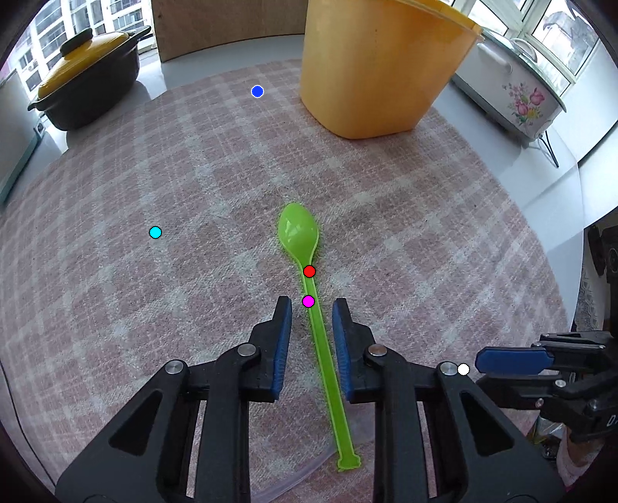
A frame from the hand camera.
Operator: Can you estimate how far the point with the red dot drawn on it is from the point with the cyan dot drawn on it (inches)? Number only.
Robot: 4.2
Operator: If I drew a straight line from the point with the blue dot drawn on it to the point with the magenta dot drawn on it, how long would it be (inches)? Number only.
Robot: 8.3
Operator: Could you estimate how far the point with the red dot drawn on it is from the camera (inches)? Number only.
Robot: 5.5
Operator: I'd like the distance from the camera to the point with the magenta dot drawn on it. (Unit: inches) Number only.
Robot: 5.2
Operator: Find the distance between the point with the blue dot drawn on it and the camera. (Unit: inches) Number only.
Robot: 8.2
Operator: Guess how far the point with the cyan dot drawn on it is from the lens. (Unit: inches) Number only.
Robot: 5.3
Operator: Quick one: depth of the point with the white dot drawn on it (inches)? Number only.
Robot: 5.1
